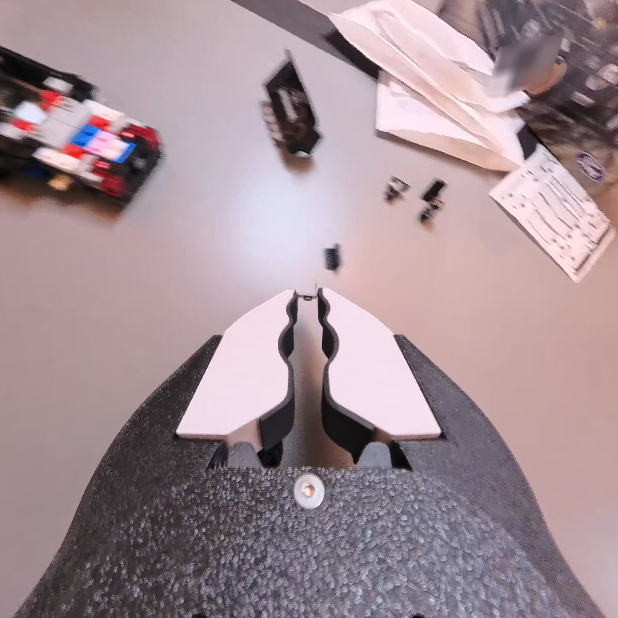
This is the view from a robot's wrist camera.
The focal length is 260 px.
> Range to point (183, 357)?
14.6 cm
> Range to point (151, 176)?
17.1 cm
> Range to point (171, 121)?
18.6 cm
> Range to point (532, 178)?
23.8 cm
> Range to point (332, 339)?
9.7 cm
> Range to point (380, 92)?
23.6 cm
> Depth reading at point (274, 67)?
22.1 cm
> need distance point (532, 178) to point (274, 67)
25.0 cm
